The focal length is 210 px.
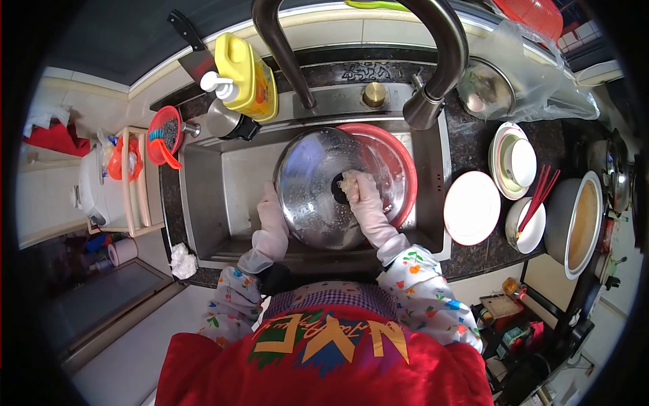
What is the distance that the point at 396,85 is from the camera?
0.43 metres

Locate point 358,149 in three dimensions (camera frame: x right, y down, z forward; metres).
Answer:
(0.065, -0.137, 0.522)

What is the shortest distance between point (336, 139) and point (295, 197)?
0.579 ft

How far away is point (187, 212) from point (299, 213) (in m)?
0.37

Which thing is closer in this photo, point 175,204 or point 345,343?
point 345,343

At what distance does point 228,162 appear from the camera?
0.68 metres

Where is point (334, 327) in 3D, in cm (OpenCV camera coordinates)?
(0.1, 14.8, 21.4)

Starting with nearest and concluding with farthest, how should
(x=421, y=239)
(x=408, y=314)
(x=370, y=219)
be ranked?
(x=408, y=314)
(x=370, y=219)
(x=421, y=239)

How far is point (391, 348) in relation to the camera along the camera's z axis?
0.18 m

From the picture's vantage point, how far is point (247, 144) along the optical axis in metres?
0.66

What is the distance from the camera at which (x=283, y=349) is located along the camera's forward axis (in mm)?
173

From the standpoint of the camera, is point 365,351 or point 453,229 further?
point 453,229

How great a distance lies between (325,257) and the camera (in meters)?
0.51

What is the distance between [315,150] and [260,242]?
0.23 metres

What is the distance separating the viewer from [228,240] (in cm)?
70.0

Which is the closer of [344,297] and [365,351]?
[365,351]

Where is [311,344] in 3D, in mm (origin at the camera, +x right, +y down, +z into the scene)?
(-23, 154, 184)

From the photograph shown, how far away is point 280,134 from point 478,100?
569 mm

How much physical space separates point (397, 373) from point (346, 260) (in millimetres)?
351

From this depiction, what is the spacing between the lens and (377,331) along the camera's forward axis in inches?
8.11

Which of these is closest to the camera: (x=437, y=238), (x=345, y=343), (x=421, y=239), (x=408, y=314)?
(x=345, y=343)

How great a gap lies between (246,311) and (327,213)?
0.901 feet

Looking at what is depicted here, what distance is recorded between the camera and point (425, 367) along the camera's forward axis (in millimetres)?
159
